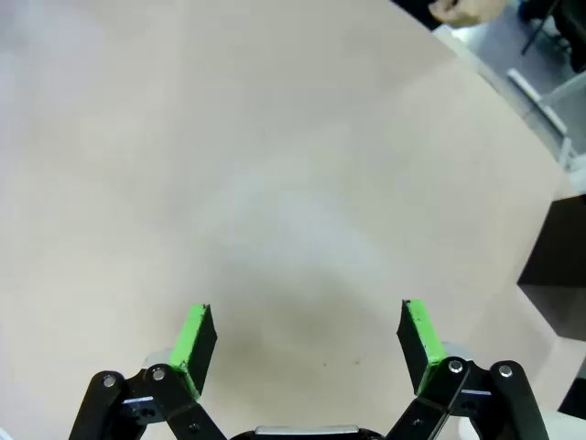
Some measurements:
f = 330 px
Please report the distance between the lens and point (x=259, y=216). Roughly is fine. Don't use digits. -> Two hundred fifty-three millimetres
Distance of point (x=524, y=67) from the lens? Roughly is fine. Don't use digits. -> One thousand three hundred seven millimetres
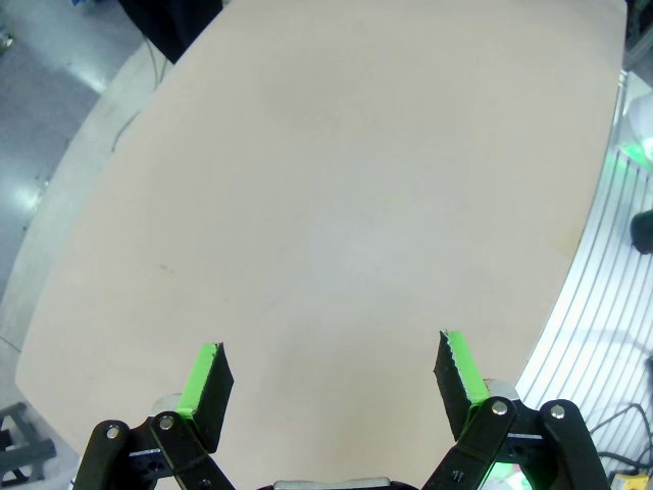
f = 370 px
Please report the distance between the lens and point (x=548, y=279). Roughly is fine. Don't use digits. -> Four hundred two millimetres
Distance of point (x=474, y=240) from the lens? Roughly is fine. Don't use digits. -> Four hundred thirteen millimetres
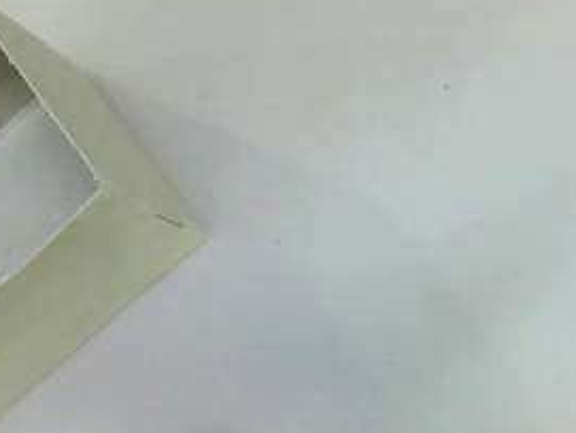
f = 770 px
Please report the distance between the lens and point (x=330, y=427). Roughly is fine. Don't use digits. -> Two hundred thirty-eight millimetres
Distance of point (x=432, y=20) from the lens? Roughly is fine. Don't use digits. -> Two hundred fifty-four millimetres
